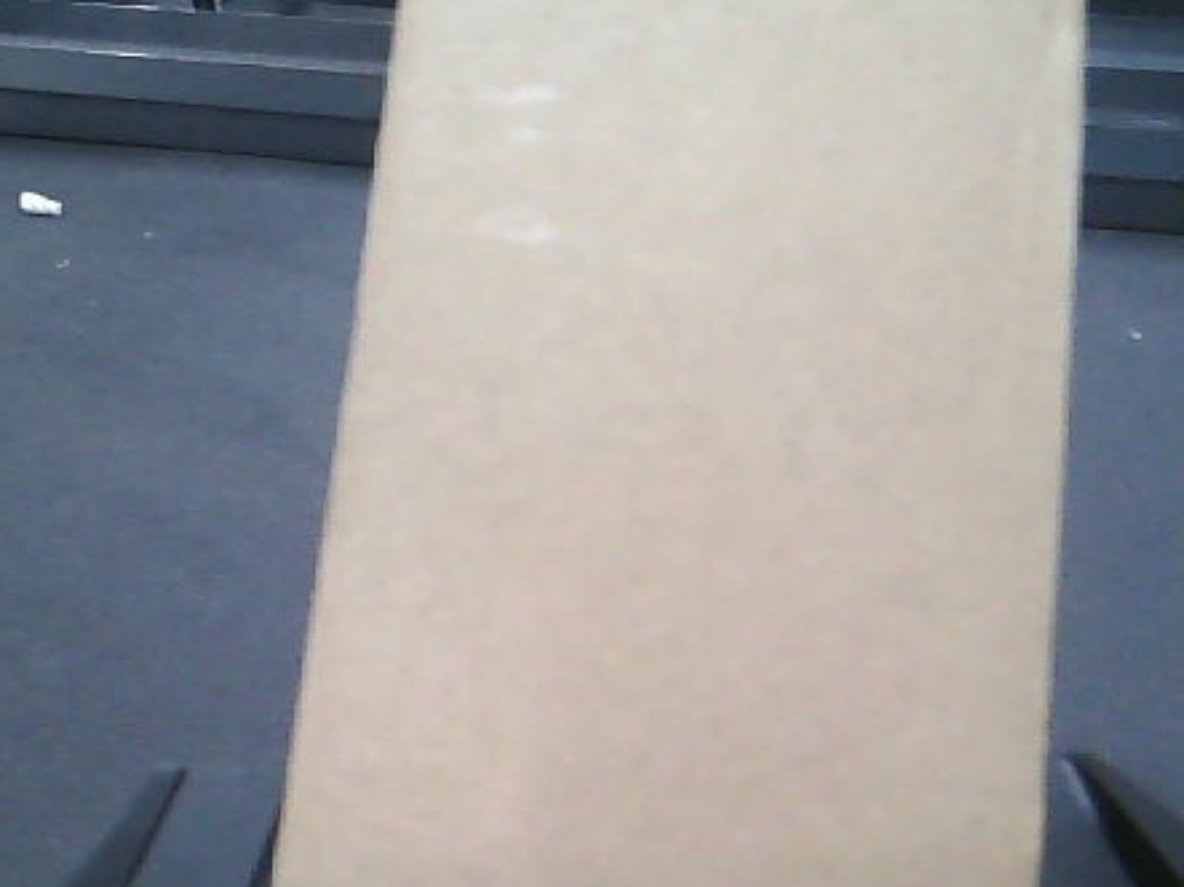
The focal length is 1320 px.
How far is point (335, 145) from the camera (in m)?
1.116
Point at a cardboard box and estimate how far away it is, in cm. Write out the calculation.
Position in the image: (688, 557)
Edge pixels: (329, 512), (1057, 554)
Size in the image = √((1057 - 329)² + (554 - 512)²) = 729 px
Physical size ≈ 4.6 cm
Depth = focal length × physical size / size in the image = 1320 × 4.6 / 729 = 8.3 cm
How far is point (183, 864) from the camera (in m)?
0.089
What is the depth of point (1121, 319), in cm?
89.2
